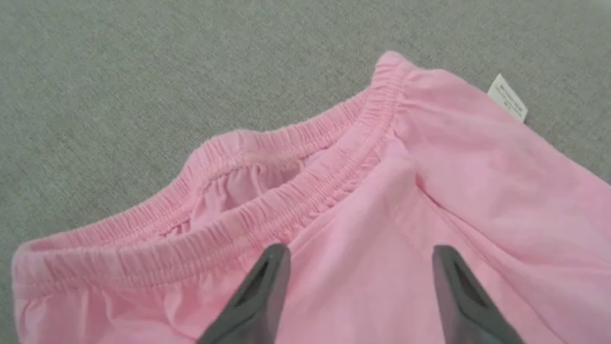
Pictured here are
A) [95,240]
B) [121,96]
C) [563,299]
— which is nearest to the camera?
[563,299]

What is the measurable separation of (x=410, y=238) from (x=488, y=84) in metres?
0.112

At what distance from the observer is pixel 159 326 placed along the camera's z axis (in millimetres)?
150

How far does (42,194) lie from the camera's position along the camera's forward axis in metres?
0.219

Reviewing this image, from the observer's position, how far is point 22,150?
23.3 centimetres

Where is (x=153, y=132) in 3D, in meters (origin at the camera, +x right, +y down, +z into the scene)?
(-0.082, -0.021, 0.219)

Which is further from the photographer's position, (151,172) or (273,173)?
(151,172)

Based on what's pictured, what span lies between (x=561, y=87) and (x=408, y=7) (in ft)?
0.353

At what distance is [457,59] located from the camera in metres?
0.220

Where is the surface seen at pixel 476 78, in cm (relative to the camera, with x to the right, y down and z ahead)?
(9.9, -5.5, 21.2)

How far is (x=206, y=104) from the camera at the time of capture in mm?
222

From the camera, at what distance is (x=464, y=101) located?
0.170 metres

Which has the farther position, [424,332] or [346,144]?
[346,144]

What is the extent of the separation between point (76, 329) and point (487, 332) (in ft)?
0.482

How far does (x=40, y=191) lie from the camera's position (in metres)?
0.220

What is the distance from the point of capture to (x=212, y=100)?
0.222 m

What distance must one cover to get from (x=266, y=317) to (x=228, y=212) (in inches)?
3.12

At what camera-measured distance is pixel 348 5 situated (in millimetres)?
247

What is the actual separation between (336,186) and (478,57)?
0.130m

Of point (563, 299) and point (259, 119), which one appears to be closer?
point (563, 299)

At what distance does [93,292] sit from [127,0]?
0.655 ft

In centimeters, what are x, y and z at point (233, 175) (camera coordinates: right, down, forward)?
(-3.0, 0.2, 16.6)

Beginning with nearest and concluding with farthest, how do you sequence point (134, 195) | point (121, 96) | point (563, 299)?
point (563, 299), point (134, 195), point (121, 96)
